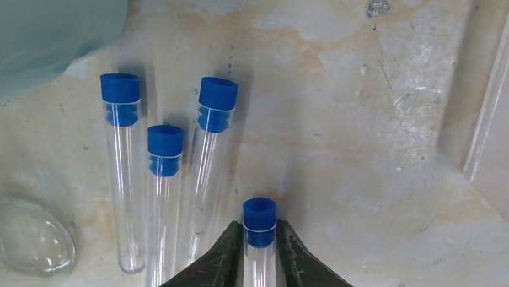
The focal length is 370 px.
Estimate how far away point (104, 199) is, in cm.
15.5
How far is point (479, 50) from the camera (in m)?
0.117
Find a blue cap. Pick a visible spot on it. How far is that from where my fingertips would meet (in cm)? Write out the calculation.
Where the fingertips would meet: pixel (260, 228), depth ≈ 14.9 cm
Blue cap: pixel (259, 207), depth ≈ 14.1 cm
Forward = object depth − fingertip depth = 14.1 − 14.9 = -0.8 cm
Right of the fingertips ≈ -0.1 cm
Down from the fingertips ≈ -0.9 cm
Straight-line distance = √(forward² + right² + down²) = √((-0.8)² + (-0.1)² + (-0.9)²) = 1.2 cm
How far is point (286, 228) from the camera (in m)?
0.133
